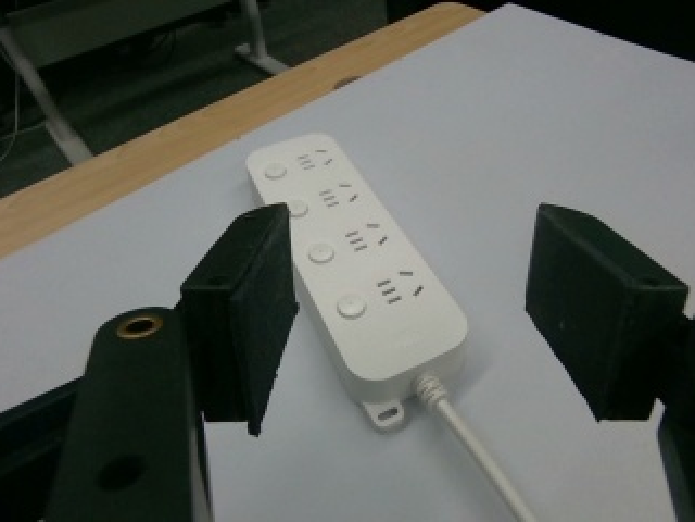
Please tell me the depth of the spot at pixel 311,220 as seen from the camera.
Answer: around 29.6 centimetres
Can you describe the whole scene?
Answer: A white power strip with its cord running toward the bottom of the view sits on a pale sheet or surface covering most of a table, with a strip of light wood showing along the far edge. Two dark gripper fingers reach in from the left and right. Behind the table is a dim area with a dark floor and pale metal furniture legs.
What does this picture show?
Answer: A white power strip with four sets of sockets and four round buttons lies on a pale surface between the two dark fingers of a gripper.
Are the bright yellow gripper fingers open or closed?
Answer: The gripper fingers are open, but they are black or very dark rather than bright yellow.
